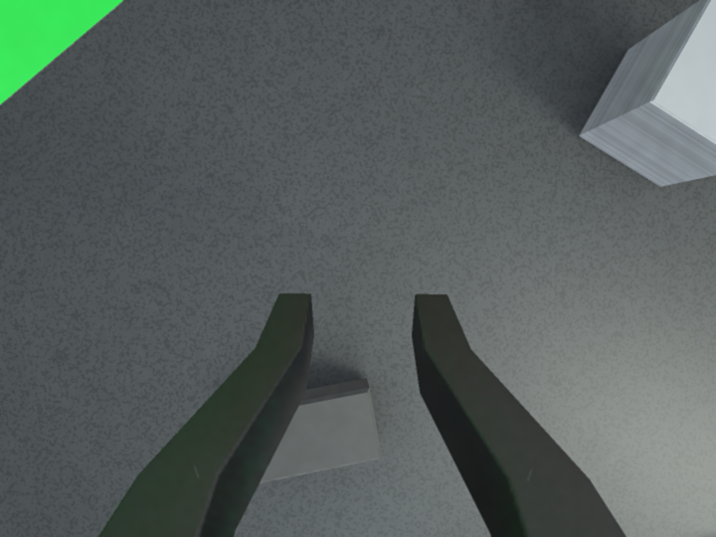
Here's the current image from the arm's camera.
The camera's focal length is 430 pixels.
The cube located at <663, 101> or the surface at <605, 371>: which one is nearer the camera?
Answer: the cube located at <663, 101>
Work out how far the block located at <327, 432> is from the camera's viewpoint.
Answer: approximately 17.7 cm
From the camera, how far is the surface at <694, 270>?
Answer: approximately 20.2 cm
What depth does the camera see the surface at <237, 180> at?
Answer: approximately 18.7 cm
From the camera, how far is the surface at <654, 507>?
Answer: approximately 20.4 cm
